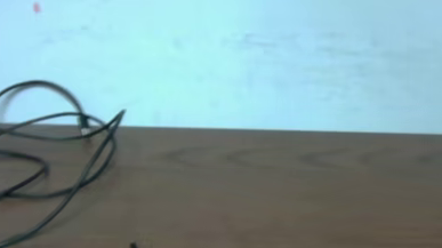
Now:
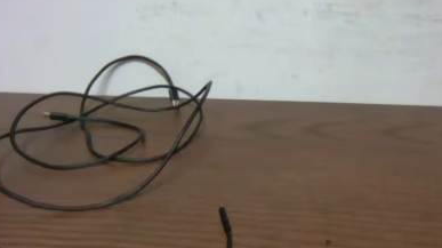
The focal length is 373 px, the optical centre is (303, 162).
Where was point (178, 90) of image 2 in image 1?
[89, 118]
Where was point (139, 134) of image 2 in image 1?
[42, 166]
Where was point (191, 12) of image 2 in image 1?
[102, 37]
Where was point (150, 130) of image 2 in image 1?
[54, 162]
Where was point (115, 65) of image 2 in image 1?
[14, 91]
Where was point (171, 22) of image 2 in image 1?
[80, 47]
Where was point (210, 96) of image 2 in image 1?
[124, 124]
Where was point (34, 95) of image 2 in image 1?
out of view
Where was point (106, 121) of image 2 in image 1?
[2, 152]
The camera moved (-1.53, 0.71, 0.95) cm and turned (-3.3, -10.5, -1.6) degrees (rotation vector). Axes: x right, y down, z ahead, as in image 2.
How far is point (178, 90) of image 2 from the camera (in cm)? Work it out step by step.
In image 1: (89, 118)
Lens distortion: small
With the camera's turn undone = (89, 118) rotated by (3.3, 10.5, 1.6) degrees = (172, 96)
Shift in x = 172 - 178 = -6 px, too small to triangulate
Depth ~ 58.3 cm
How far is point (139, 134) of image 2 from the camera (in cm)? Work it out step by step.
In image 1: (42, 166)
Lens distortion: small
With the camera's turn undone = (42, 166) rotated by (3.3, 10.5, 1.6) degrees = (133, 139)
Shift in x = 133 - 139 = -6 px, too small to triangulate
Depth ~ 49.0 cm
